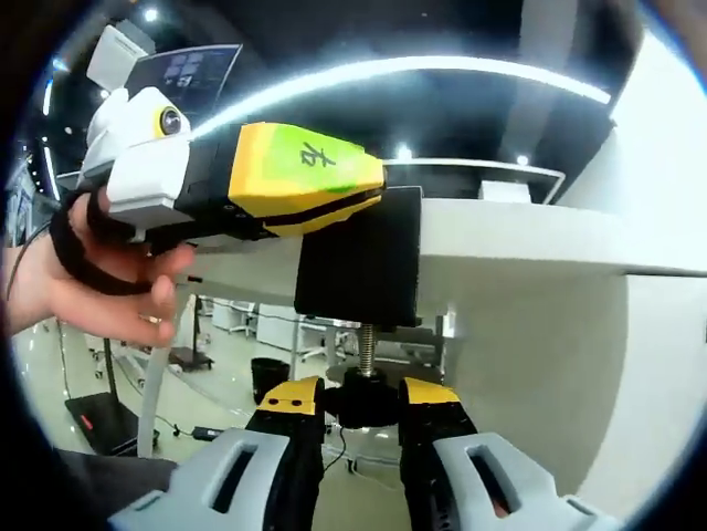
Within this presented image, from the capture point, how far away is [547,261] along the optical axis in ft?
0.244

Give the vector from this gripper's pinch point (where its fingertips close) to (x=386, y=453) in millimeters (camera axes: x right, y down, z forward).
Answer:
(83, 784, 674)

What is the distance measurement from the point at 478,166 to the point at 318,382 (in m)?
3.488

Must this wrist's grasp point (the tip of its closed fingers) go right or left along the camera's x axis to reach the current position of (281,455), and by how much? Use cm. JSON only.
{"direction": "left", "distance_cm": 3.5}

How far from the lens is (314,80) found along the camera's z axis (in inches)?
62.90

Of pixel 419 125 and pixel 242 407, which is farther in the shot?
pixel 419 125

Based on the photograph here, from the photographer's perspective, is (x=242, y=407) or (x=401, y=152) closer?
(x=242, y=407)

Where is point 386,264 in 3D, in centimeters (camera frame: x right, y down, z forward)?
(0.8, -0.1, 8.6)

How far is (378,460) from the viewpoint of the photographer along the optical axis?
750 millimetres

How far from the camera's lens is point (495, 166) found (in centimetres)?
270.2

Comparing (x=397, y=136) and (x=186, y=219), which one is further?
(x=397, y=136)

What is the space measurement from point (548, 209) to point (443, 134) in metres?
3.150

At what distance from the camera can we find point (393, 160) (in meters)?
3.058

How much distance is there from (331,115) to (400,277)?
10.029 feet

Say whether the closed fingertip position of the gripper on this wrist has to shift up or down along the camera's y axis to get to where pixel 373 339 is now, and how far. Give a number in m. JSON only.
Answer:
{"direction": "up", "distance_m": 0.024}

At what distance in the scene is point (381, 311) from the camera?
83 millimetres

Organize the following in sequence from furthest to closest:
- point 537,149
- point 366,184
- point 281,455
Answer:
point 537,149 > point 366,184 > point 281,455

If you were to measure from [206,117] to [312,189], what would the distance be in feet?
11.488

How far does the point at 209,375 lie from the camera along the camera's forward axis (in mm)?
1350

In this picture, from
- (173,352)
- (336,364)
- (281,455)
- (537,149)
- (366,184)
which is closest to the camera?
(281,455)

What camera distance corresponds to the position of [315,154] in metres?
0.063

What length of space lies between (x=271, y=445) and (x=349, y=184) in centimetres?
8.3

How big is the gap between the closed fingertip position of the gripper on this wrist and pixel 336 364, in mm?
987

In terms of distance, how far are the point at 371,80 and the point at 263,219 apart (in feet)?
8.871

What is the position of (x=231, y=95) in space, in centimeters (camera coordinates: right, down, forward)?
(-160.6, -205.5, 187.8)

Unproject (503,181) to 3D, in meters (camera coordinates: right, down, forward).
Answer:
(2.102, -1.293, 2.931)

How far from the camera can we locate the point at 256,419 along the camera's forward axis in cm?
6.2
